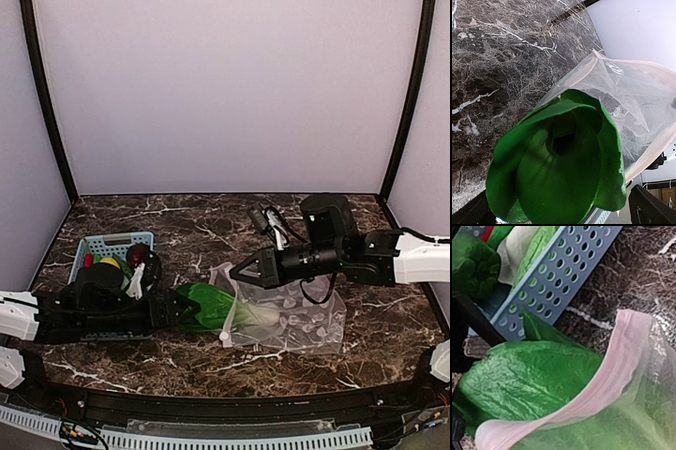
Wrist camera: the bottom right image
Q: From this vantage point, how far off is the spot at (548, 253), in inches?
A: 12.0 inches
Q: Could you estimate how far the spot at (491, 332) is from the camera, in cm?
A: 25.8 centimetres
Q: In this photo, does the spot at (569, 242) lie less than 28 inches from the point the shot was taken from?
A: yes
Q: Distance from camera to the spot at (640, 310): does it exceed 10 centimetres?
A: yes
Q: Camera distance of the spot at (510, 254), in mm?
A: 396 millimetres
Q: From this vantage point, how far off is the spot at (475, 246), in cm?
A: 37.6 centimetres
